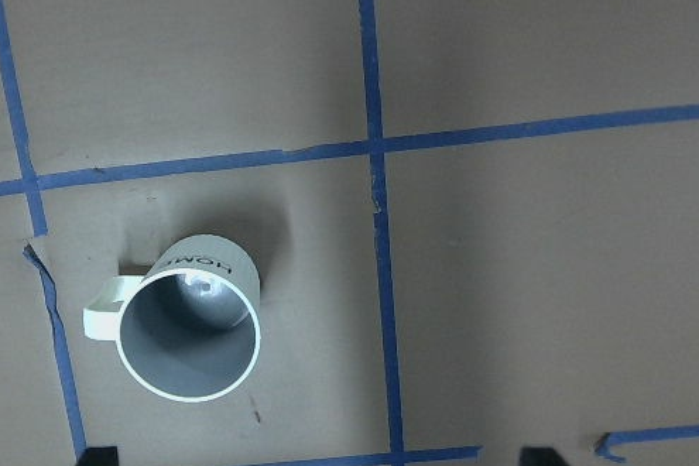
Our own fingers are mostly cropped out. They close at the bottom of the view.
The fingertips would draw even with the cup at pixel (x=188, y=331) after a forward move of 30.2 centimetres.
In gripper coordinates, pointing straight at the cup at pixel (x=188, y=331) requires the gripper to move down.
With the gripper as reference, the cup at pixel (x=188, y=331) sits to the left.
